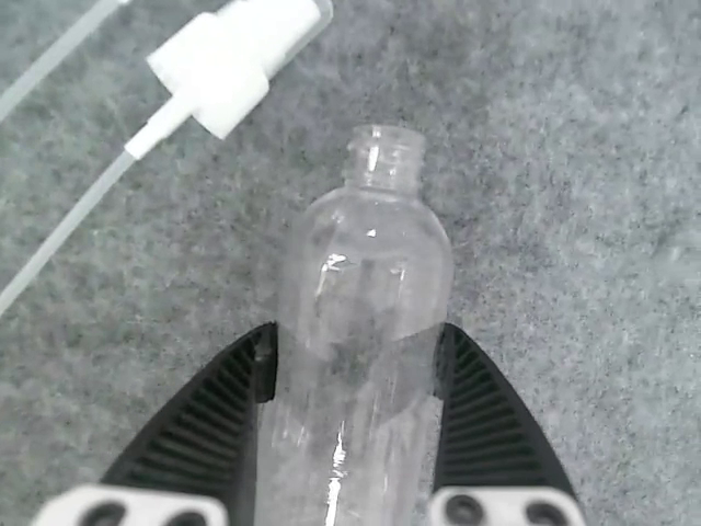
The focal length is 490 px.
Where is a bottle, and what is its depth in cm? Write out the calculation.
Position in the image: (332, 342)
Edge pixels: (278, 321), (437, 336)
Size in the image = sqrt((437 - 278)^2 + (336 - 321)^2) = 160 px
Physical size ≈ 4.3 cm
Depth = focal length * physical size / size in the image = 490 * 4.3 / 160 = 13.2 cm
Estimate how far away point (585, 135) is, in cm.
15.9
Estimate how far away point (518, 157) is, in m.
0.153
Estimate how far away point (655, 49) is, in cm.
16.2
